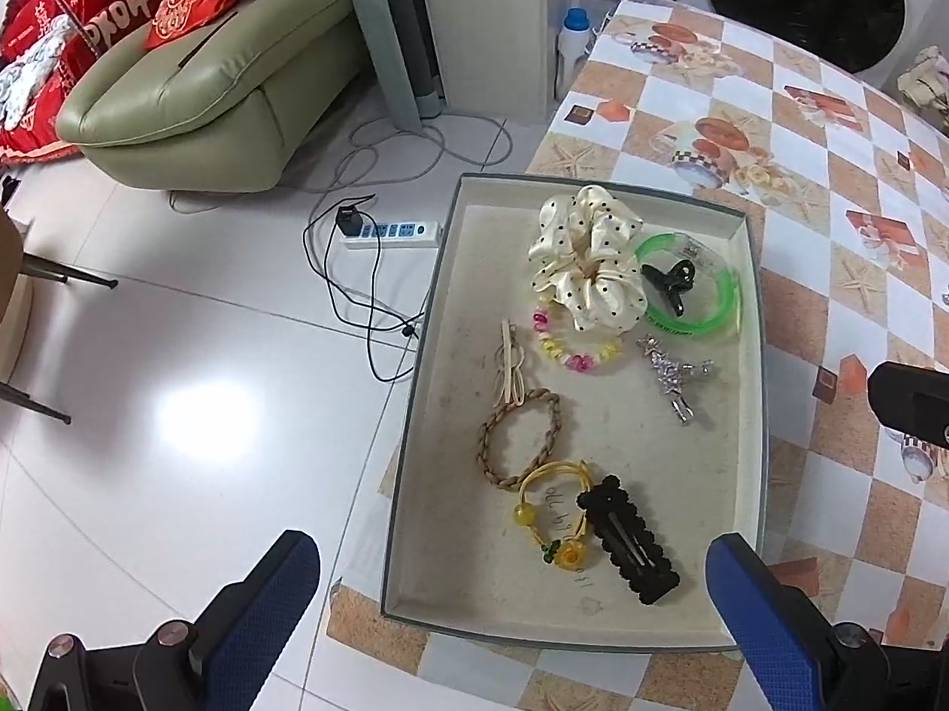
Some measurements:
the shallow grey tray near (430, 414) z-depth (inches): 11.6
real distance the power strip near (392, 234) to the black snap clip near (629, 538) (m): 0.902
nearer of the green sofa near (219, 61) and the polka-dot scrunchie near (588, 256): polka-dot scrunchie
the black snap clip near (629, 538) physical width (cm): 2.8
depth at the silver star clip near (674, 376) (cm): 28.4
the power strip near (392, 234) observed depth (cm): 96.6
